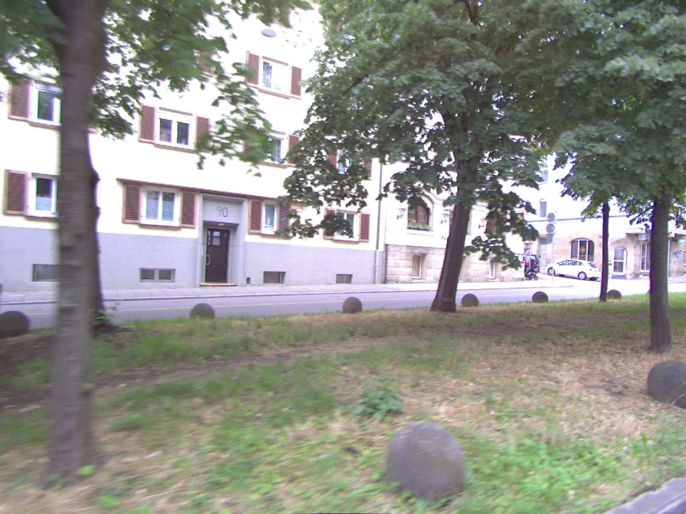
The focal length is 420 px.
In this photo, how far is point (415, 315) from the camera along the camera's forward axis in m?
8.48

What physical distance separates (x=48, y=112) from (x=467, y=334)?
583cm

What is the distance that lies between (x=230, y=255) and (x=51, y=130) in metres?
16.2

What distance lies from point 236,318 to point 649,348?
257 inches

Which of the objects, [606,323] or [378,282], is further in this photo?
[378,282]

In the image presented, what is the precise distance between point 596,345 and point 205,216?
1498cm

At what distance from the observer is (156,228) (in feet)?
53.8

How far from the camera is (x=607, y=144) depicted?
3956 mm

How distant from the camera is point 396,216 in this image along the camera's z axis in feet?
72.8

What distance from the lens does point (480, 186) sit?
551cm

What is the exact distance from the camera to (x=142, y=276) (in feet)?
54.4

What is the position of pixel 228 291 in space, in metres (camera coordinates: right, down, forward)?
(-4.19, 1.23, 15.43)

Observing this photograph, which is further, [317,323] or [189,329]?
[317,323]

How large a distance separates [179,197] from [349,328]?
12.4 metres

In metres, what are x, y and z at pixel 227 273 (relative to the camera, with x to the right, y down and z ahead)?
(-5.03, 0.69, 18.33)

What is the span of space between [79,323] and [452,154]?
241 inches

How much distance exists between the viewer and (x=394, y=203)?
72.7 ft

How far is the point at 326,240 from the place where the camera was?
20.1 metres

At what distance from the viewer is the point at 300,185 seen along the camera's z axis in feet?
27.1

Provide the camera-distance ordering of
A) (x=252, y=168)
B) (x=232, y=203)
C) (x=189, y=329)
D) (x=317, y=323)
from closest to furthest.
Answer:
(x=252, y=168), (x=189, y=329), (x=317, y=323), (x=232, y=203)

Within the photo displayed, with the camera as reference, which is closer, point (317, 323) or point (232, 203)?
point (317, 323)

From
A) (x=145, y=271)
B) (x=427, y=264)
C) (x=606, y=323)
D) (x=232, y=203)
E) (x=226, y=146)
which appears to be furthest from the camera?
(x=427, y=264)

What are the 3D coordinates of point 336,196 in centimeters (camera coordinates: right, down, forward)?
(-13, -119, 865)
